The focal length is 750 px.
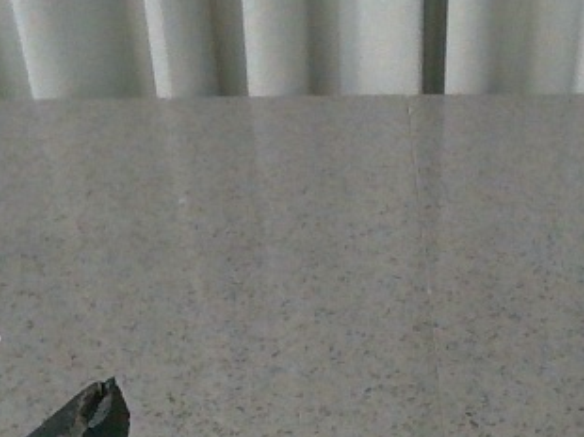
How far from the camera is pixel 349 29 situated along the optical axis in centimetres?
68.7

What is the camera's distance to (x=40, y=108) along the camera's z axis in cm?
66.7

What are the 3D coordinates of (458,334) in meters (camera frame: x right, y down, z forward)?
(0.084, 0.058, 0.372)

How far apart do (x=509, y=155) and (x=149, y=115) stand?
0.985 ft

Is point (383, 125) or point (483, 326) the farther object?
point (383, 125)

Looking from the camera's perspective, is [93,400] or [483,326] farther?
[483,326]

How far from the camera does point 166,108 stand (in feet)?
2.156

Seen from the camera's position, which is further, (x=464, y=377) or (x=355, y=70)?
(x=355, y=70)

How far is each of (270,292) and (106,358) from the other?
9.3 cm

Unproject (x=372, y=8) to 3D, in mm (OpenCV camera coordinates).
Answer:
(71, -186, 664)

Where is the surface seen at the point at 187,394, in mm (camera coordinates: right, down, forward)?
(-47, 80, 345)

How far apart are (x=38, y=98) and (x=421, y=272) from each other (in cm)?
45.1

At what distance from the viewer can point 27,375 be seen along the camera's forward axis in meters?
0.363

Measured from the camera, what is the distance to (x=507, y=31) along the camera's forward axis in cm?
67.1

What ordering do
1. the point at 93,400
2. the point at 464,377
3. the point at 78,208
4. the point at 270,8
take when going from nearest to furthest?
the point at 93,400
the point at 464,377
the point at 78,208
the point at 270,8

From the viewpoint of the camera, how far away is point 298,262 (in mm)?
437

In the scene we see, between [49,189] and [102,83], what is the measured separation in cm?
23.2

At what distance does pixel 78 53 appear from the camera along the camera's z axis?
0.715 m

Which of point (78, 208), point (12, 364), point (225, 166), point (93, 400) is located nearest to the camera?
point (93, 400)

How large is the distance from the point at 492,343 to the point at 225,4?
445 millimetres

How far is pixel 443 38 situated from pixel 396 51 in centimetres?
4.6

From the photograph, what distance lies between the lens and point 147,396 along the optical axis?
34.5 centimetres

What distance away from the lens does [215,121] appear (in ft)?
2.062
